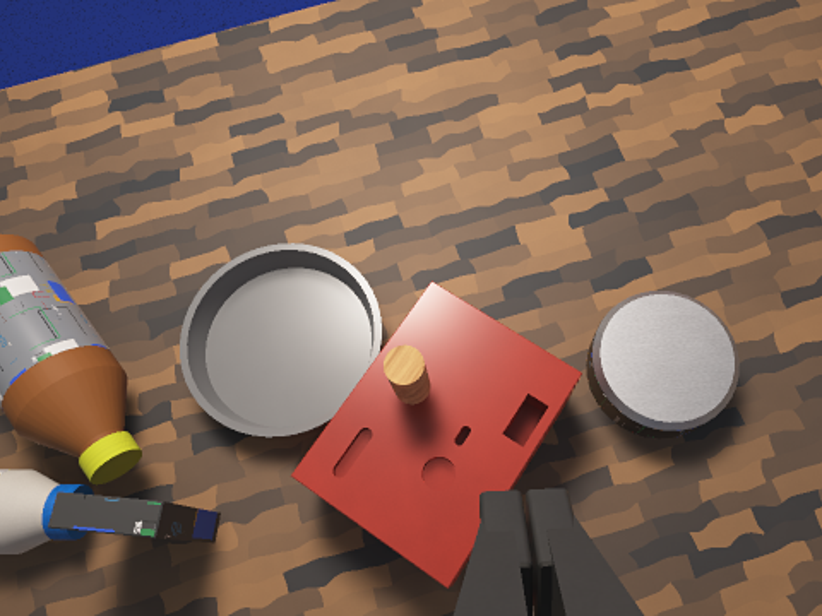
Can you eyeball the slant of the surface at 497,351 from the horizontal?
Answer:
0°
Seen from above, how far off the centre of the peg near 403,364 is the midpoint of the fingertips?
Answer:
95 mm
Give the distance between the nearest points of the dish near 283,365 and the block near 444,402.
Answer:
6 mm
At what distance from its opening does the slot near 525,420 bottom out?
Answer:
20 mm
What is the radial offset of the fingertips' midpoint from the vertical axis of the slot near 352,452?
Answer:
89 mm
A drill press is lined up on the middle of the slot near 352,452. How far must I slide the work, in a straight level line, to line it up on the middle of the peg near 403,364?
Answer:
47 mm
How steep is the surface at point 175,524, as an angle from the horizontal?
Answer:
90°
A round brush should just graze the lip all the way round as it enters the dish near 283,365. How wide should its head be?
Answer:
115 mm
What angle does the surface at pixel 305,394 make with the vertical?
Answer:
90°
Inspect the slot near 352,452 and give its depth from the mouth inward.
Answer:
5 mm
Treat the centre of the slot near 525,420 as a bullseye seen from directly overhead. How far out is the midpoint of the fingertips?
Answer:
67 mm
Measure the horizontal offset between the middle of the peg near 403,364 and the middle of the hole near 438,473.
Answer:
49 mm
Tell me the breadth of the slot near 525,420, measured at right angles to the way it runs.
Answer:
13 mm
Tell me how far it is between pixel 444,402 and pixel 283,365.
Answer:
124 mm
